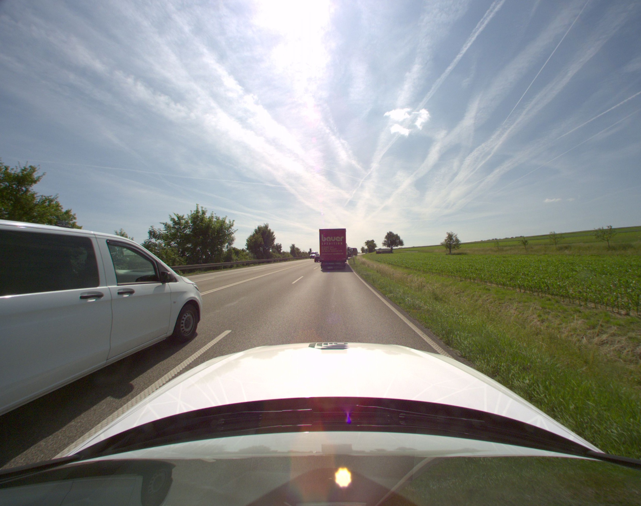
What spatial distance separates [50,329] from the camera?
2198 mm

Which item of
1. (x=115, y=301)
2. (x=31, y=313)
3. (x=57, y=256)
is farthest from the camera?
(x=115, y=301)

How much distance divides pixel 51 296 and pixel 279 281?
1133cm

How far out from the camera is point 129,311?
121 inches

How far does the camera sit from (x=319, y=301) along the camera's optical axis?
7.78m

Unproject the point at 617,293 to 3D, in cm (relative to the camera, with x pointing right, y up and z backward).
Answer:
(1271, -178, -1041)

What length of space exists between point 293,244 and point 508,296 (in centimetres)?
6704

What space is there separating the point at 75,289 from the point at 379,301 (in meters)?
6.80

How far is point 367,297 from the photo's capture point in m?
8.33

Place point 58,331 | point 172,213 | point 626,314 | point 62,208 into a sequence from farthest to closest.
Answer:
point 172,213 → point 62,208 → point 626,314 → point 58,331

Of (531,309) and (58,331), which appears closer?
(58,331)

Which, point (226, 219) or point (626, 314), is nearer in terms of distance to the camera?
point (626, 314)

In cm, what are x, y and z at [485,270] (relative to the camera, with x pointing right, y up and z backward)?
(1320, -151, -1975)

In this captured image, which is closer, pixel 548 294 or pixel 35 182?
pixel 548 294

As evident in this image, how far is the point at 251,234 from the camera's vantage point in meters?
48.8

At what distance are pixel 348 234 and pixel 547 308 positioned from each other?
15284 millimetres

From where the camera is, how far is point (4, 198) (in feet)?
37.3

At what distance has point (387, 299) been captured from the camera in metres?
7.89

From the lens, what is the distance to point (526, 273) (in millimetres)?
15842

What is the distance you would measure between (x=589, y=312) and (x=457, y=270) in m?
14.0

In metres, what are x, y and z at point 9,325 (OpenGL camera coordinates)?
(-2.53, -0.58, -1.93)

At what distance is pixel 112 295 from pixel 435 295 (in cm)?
891

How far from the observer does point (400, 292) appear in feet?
27.5
